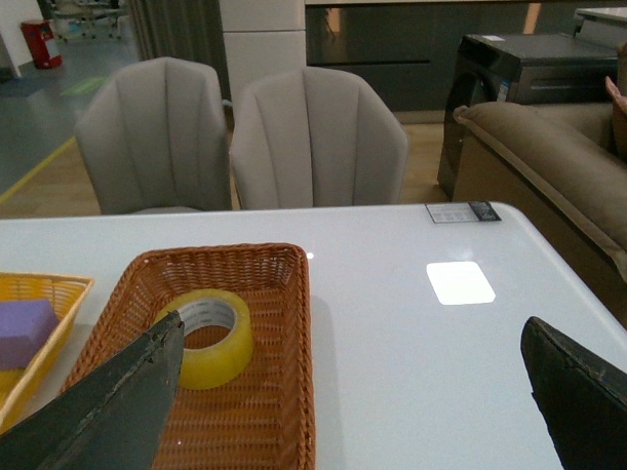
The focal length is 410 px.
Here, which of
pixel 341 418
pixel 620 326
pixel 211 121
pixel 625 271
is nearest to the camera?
pixel 341 418

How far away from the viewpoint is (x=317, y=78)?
1.011 meters

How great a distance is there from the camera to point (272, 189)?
1030mm

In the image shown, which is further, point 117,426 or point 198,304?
point 198,304

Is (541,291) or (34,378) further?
(541,291)

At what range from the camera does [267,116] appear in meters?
1.003

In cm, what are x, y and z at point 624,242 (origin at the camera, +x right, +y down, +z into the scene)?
(67.6, 1.7, 86.9)

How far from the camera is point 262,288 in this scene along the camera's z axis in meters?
0.604

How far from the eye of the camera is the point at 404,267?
698mm

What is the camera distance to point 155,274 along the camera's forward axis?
1.889ft

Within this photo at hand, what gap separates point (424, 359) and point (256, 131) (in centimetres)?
67.1

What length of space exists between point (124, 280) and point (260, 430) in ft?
0.842

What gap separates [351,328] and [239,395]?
18.3 centimetres

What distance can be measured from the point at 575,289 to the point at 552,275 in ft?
0.137

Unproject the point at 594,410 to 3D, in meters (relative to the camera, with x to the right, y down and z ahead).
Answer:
(0.053, 0.033, 0.075)

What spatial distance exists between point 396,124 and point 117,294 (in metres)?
0.728

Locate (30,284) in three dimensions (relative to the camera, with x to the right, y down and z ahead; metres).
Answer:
(-0.385, 0.068, 0.555)

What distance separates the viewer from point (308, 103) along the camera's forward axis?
40.39 inches

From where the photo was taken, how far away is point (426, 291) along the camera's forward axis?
0.643 meters

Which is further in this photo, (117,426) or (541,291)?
(541,291)

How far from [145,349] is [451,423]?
45.7cm

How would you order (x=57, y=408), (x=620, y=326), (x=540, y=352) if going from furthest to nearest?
(x=620, y=326)
(x=540, y=352)
(x=57, y=408)

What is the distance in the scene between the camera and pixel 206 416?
43.8 centimetres
